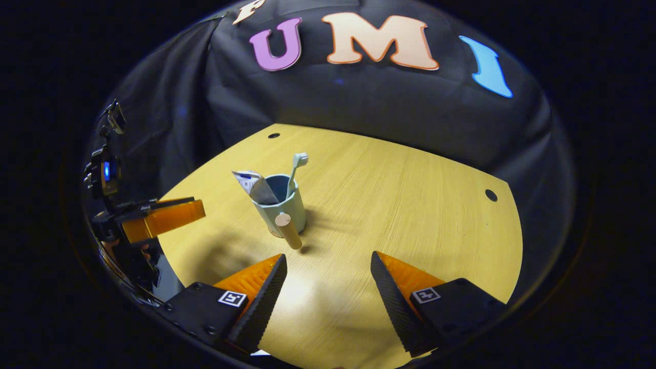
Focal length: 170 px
the surface at [273, 156] z distance from camera: 20.3 inches
the surface at [364, 139] range from camera: 22.3 inches
distance to the surface at [213, 185] minus distance to the surface at [265, 248]: 5.9 inches
shallower of the surface at [218, 172] and the surface at [258, 103]: the surface at [218, 172]
the surface at [264, 70] depth: 18.2 inches
the surface at [364, 139] ↔ the surface at [218, 172] distance: 21.1 inches
